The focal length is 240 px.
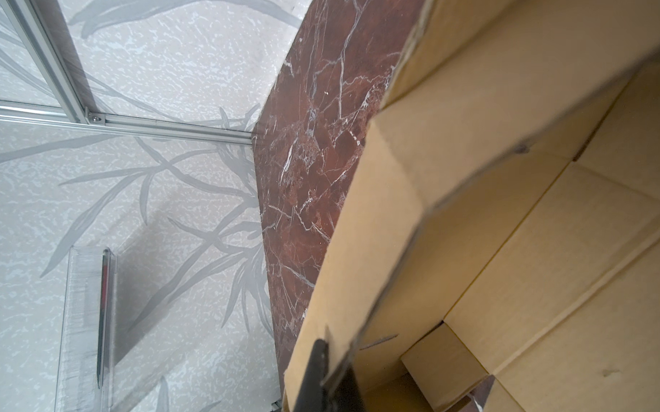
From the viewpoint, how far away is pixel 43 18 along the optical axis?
1.278 feet

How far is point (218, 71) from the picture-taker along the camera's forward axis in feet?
1.806

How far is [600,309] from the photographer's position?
5.57 inches

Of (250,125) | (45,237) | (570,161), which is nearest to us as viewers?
(570,161)

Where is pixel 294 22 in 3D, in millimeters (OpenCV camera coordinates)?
(-68, -330, 474)

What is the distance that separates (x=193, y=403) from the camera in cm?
56.4

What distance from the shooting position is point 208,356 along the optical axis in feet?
1.975

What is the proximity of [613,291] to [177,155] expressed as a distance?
0.820 meters

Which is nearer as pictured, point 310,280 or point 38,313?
point 310,280

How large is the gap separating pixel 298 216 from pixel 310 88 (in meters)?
0.215

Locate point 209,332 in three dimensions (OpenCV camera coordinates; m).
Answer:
(-0.310, 0.306, 0.616)

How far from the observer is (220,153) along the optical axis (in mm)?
745

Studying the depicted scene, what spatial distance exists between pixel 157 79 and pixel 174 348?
582mm

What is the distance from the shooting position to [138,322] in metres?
0.550

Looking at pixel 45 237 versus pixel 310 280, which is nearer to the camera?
pixel 310 280

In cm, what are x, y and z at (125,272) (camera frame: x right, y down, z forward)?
(-48.1, 14.6, 56.1)

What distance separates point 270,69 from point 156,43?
219 millimetres

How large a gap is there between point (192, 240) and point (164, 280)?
0.109 m

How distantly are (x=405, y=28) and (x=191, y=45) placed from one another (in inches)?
17.25

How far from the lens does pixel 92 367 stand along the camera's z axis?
42.7cm

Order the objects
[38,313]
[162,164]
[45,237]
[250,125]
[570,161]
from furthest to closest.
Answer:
[250,125] → [162,164] → [45,237] → [38,313] → [570,161]

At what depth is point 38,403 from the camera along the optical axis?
0.445m

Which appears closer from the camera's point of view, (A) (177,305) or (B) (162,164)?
(A) (177,305)
